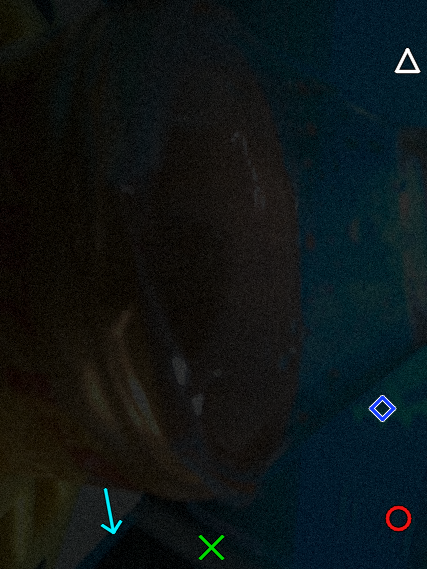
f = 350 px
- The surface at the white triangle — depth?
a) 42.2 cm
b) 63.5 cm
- a
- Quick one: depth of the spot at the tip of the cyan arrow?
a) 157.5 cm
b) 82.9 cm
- b
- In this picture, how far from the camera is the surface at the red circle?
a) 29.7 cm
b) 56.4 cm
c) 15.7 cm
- b
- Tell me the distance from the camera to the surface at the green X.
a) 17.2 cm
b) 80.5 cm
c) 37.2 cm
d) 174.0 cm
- b
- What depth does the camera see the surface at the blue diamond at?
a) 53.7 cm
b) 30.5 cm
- a
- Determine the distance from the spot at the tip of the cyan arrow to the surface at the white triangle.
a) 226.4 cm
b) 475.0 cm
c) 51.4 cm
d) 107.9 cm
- d
